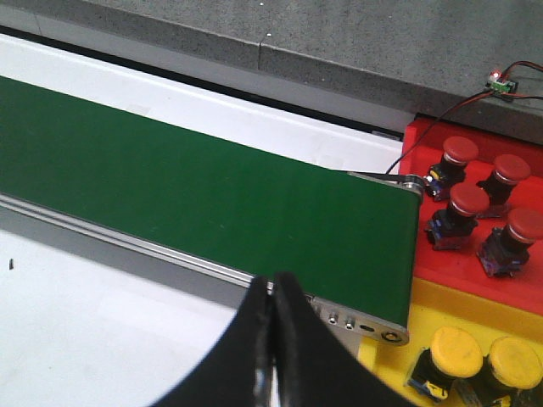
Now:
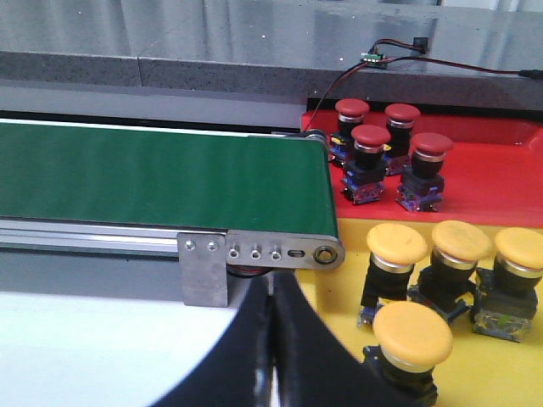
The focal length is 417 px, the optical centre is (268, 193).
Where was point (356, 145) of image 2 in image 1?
[451, 202]
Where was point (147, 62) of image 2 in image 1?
[267, 49]
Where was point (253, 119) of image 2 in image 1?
[357, 116]
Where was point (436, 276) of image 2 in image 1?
[483, 376]
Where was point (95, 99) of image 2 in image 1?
[213, 68]
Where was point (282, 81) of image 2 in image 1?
[396, 93]
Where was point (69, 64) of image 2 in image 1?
[196, 38]
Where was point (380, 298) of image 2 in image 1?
[428, 382]
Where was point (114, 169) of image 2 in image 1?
[228, 196]
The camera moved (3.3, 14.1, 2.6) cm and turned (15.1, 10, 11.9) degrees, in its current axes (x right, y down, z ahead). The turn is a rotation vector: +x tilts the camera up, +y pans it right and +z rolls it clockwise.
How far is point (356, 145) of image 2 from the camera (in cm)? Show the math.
Match in image 1: (451, 202)
Lens distortion: small
Corrected for the turn = (451, 202) rotated by (-15.1, -10, -11.9) degrees = (383, 281)
Shift in y = 281 - 145 = 136 px
Pixels from centre = 281 - 193 = 88 px
Depth = (focal length * move down - pixels from centre * move ahead) / shift = (417 * 14.1 - 88 * 2.6) / 136 = (5879.7 - 228.8) / 136 = 5650.9 / 136 = 41.6 cm
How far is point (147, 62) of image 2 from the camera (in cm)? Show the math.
Match in image 1: (267, 49)
Lens distortion: small
Corrected for the turn = (267, 49) rotated by (-15.1, -10, -11.9) degrees = (178, 173)
Shift in y = 173 - 62 = 111 px
Pixels from centre = 173 - 193 = -20 px
Depth = (focal length * move down - pixels from centre * move ahead) / shift = (417 * 14.1 - (-20) * 2.6) / 111 = (5879.7 - (-52)) / 111 = 5931.7 / 111 = 53.4 cm
